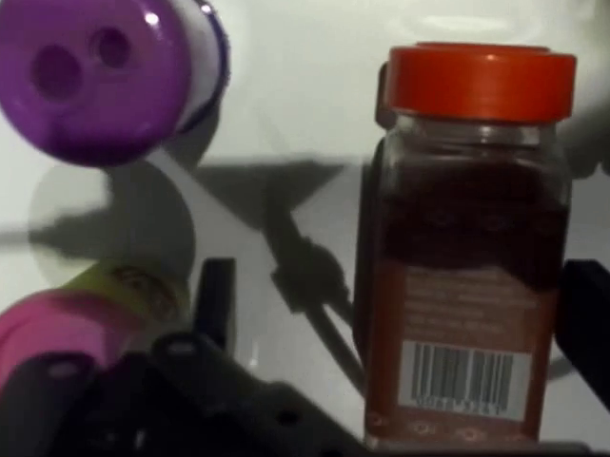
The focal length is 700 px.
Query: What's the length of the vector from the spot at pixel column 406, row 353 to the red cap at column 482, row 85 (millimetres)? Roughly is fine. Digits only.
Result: 62
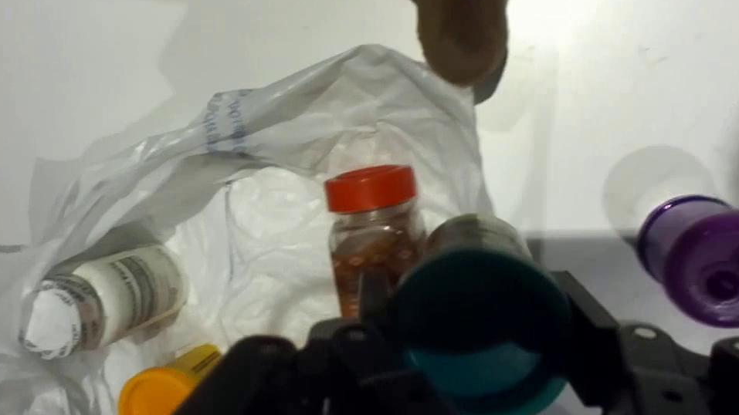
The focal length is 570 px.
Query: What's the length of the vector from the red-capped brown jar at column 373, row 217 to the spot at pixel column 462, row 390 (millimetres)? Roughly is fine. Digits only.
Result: 121
